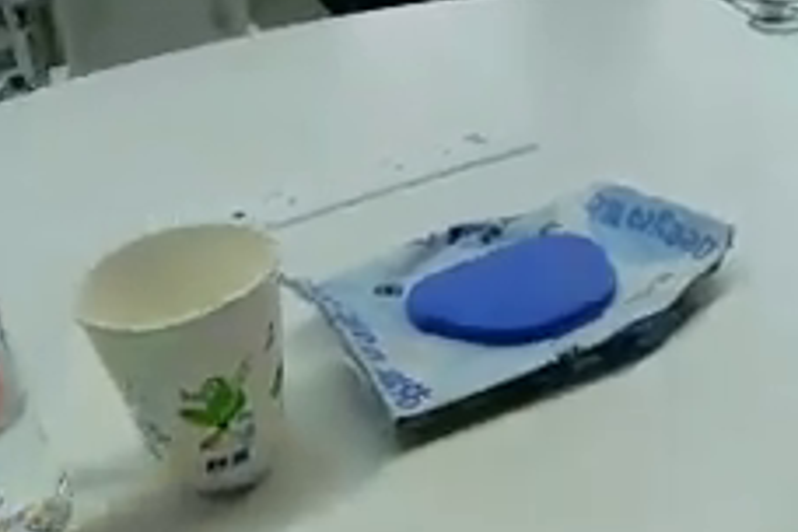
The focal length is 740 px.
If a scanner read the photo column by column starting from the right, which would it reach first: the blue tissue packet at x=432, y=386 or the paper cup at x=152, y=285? the blue tissue packet
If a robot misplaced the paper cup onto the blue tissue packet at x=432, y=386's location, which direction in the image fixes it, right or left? left
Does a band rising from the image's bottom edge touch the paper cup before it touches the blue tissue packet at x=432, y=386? no
